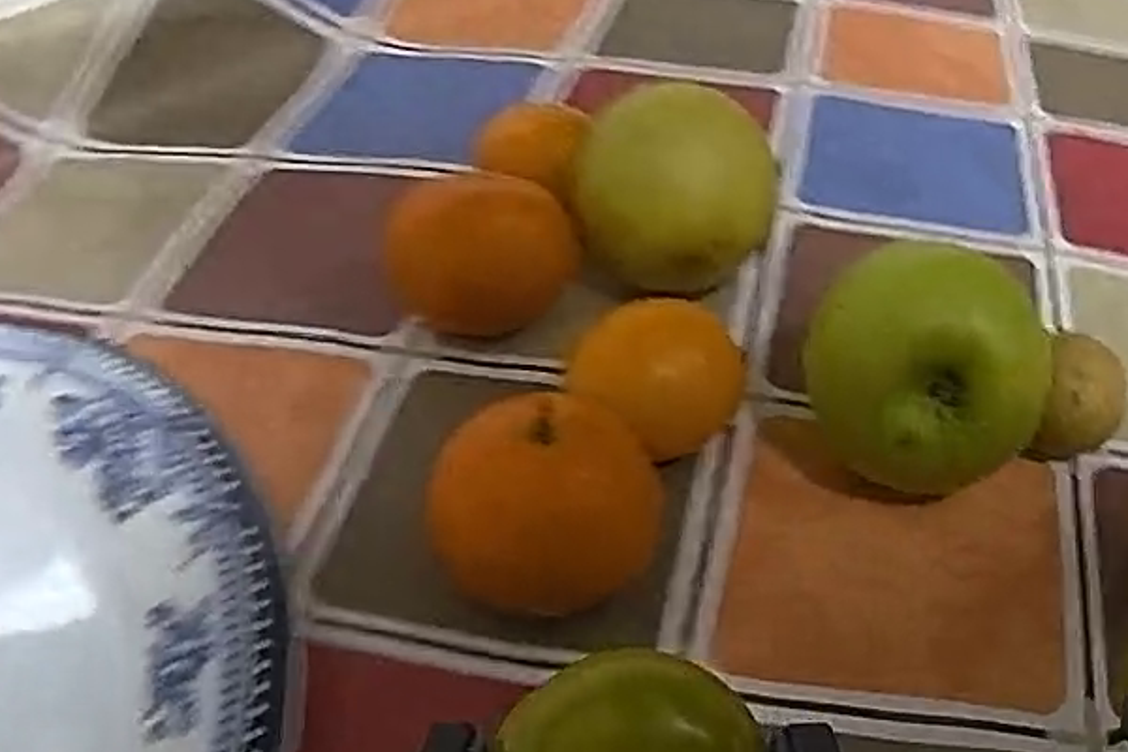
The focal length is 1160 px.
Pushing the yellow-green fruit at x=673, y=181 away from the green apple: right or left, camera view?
left

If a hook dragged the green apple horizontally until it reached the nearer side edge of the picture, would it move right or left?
right

